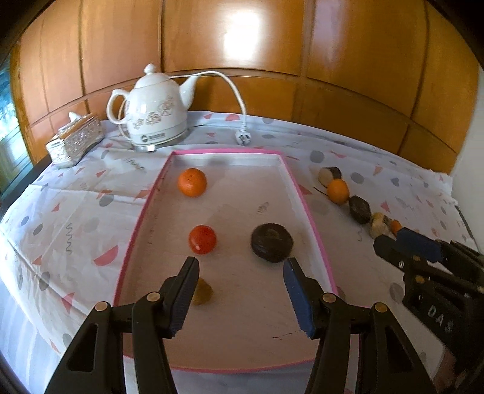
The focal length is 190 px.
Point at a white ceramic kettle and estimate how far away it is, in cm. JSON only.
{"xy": [157, 112], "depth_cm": 31.4}
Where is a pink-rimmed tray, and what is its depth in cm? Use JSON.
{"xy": [305, 209], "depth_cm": 20.8}
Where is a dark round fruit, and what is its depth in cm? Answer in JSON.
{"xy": [271, 242], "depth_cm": 17.6}
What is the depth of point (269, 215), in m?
0.234
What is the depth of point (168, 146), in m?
0.354
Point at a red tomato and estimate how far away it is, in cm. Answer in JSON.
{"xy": [202, 238], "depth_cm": 17.7}
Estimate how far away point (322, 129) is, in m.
0.436
